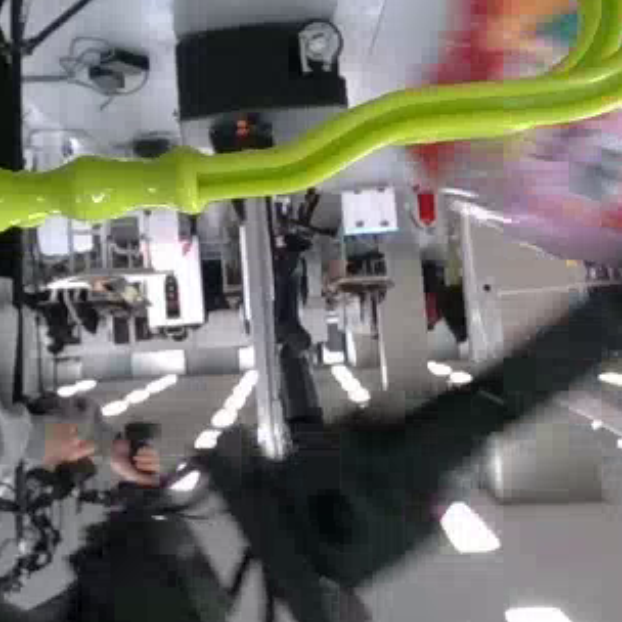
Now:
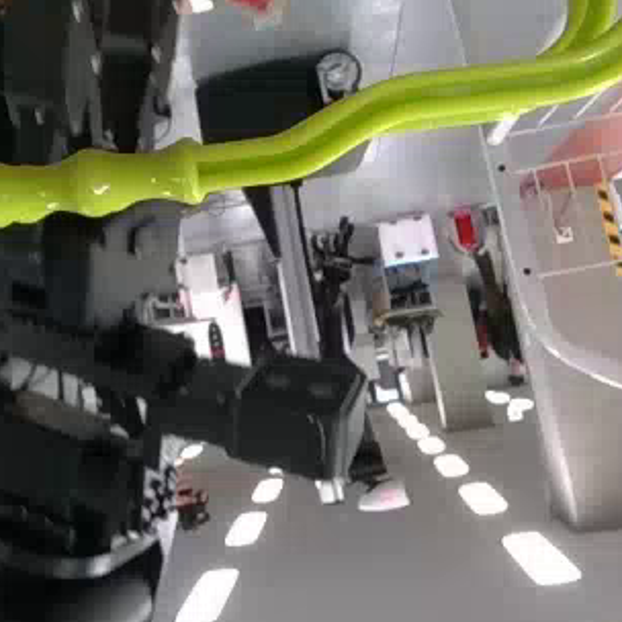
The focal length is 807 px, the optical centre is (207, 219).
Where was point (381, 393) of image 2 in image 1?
[327, 355]
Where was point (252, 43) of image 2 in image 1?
[237, 6]
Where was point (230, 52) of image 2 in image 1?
[213, 11]
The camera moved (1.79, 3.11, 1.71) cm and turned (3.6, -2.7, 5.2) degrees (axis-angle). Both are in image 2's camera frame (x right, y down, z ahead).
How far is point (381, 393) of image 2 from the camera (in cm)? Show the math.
In image 1: (327, 355)
Lens distortion: small
With the camera's turn undone = (327, 355) rotated by (-3.6, 2.7, -5.2) degrees = (382, 396)
Parallax in y = 396 − 393 = 3 px, too small to triangulate
Depth ≈ 717.9 cm
